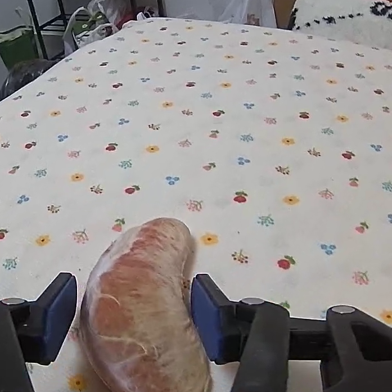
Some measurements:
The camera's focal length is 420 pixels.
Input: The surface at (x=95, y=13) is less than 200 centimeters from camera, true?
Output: yes
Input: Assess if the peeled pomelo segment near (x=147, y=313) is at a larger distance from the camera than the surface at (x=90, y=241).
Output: no
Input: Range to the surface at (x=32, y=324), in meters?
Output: about 0.093 meters
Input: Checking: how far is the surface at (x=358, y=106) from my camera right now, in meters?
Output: about 0.270 meters
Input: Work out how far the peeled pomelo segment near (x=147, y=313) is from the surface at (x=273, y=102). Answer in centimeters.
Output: about 19.4 centimeters
